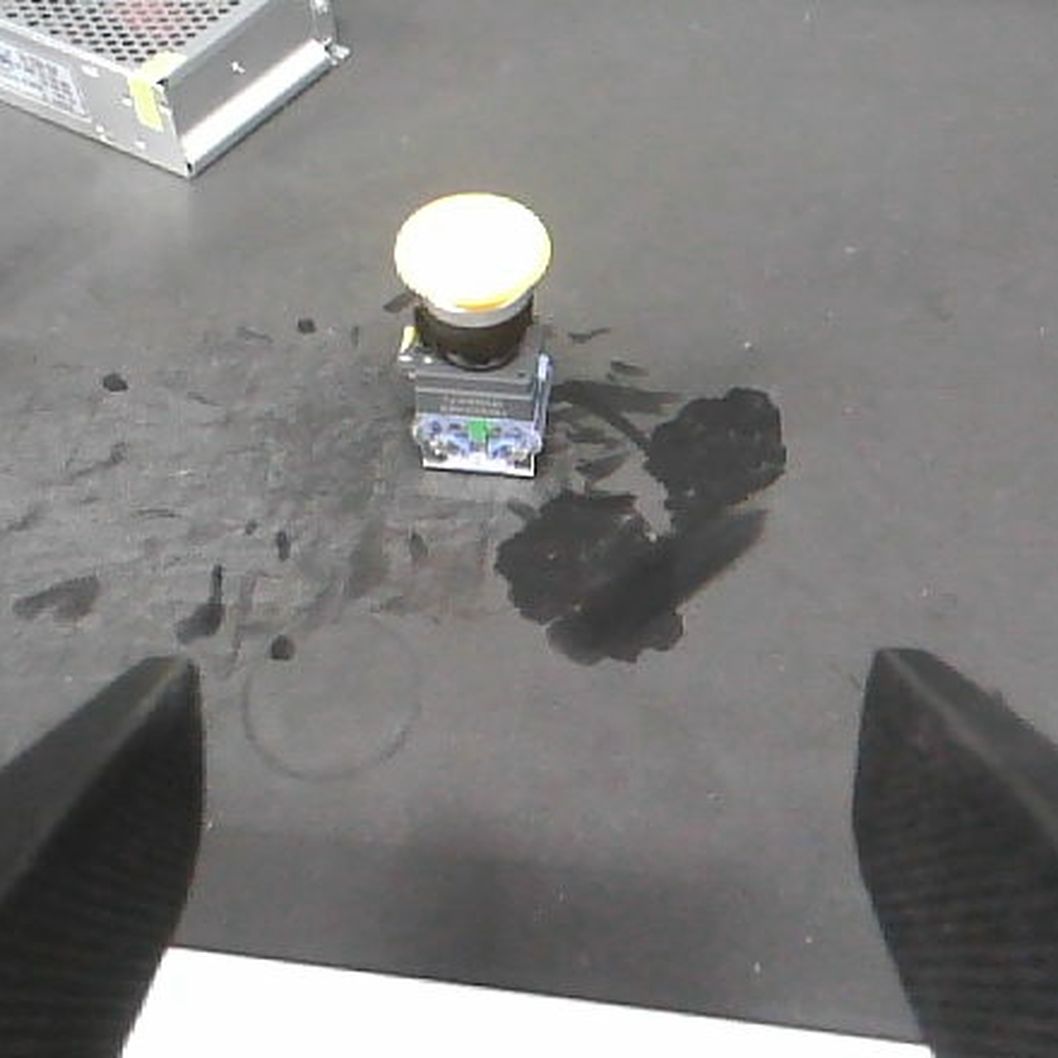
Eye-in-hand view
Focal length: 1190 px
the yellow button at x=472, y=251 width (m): 0.038
